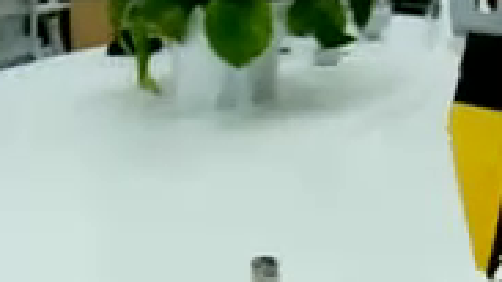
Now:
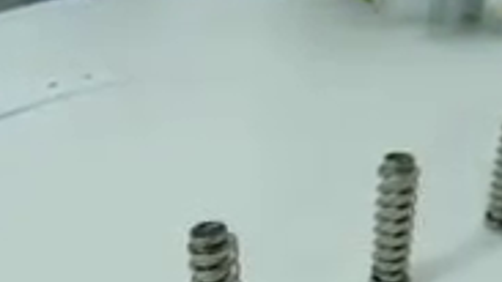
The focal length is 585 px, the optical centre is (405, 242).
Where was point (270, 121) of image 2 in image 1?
[41, 266]
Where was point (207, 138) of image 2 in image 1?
out of view
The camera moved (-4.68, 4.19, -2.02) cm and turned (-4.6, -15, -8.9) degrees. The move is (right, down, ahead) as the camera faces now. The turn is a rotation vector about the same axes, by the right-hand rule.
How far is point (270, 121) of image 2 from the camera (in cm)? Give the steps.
Same point in image 1: (41, 266)
Lens distortion: too large to triangulate
Estimated depth ≈ 39.1 cm
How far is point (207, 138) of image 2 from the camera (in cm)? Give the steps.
Same point in image 1: out of view, so can't triangulate
Estimated depth ≈ 36.2 cm
